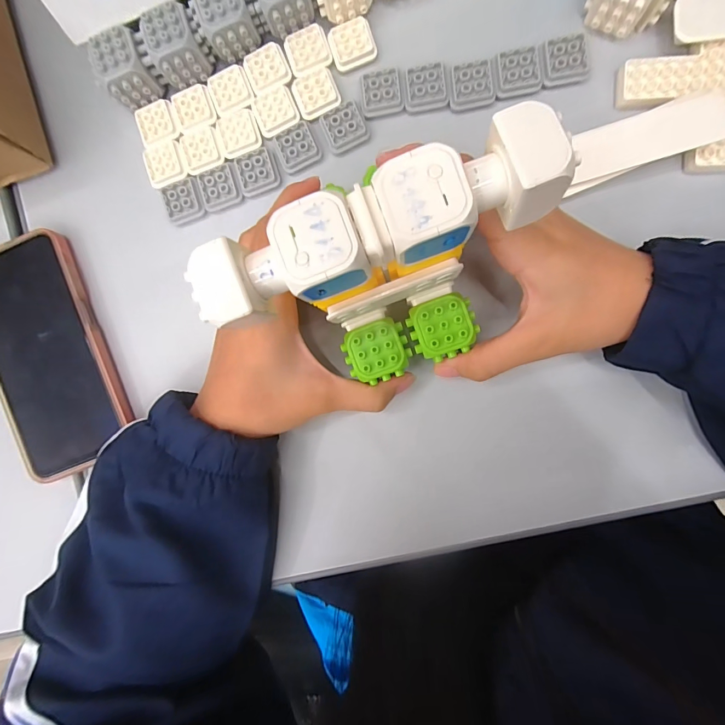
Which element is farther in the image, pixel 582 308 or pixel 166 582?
pixel 166 582

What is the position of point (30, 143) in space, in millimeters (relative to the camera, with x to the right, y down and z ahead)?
(-224, -147, 252)

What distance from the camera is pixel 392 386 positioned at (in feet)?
0.72

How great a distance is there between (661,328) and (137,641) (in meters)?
0.32

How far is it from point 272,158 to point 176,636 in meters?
0.30

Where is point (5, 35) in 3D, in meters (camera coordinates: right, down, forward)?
(-0.249, -0.229, 0.262)

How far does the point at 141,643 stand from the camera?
0.682ft

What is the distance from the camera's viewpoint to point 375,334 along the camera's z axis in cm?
20.7

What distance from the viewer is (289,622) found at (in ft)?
1.66

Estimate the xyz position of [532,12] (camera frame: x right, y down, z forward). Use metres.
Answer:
(0.107, -0.220, 0.235)

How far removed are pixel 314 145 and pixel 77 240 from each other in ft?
0.61

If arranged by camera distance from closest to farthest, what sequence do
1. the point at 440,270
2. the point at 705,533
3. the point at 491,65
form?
the point at 440,270 < the point at 491,65 < the point at 705,533

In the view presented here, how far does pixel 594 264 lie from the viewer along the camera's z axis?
0.18 metres

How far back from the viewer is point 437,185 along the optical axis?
0.12m

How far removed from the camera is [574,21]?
0.23 metres

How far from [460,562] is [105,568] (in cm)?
21.6

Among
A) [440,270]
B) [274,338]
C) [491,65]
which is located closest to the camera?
[440,270]

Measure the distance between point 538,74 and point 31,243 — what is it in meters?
0.35

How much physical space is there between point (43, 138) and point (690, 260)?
16.11 inches

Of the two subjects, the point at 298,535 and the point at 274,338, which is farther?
the point at 298,535

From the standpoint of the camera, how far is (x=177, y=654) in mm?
220

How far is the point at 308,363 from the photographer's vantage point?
211mm
